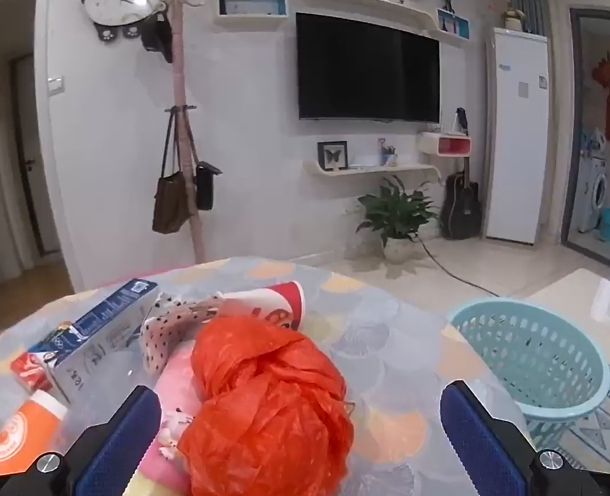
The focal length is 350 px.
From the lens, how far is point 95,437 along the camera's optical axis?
6.8cm

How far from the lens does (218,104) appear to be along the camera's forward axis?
5.321 ft

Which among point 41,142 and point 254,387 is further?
point 41,142

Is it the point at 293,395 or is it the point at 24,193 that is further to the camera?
the point at 24,193

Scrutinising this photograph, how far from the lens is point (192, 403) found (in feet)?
0.61

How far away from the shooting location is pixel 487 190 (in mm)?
2499

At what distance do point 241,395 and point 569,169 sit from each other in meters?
3.10

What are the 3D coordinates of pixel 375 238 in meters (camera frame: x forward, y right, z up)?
(2.283, 0.459, 0.066)

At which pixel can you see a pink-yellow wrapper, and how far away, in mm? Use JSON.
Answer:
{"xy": [157, 483], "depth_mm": 130}

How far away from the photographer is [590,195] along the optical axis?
106.35 inches

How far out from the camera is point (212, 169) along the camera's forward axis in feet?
4.81

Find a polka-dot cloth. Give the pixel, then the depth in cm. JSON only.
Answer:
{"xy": [169, 331], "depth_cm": 22.4}

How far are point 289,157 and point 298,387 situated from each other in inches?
70.46

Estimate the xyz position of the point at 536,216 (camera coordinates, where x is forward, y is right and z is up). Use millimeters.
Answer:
(2292, 1790, 299)

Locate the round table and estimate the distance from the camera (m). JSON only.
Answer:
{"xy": [393, 346], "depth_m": 0.286}

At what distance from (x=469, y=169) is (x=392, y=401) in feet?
8.76

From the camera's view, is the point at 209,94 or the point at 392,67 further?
the point at 392,67

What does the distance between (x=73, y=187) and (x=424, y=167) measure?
2.06 m

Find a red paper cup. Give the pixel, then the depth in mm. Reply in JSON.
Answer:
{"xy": [283, 304], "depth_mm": 277}

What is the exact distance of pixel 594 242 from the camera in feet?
8.34

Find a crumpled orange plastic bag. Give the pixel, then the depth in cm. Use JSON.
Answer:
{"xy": [266, 426], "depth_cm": 15.2}

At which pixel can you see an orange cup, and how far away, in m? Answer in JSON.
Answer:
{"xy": [23, 433], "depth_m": 0.146}

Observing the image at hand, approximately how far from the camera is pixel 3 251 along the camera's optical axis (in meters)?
2.20
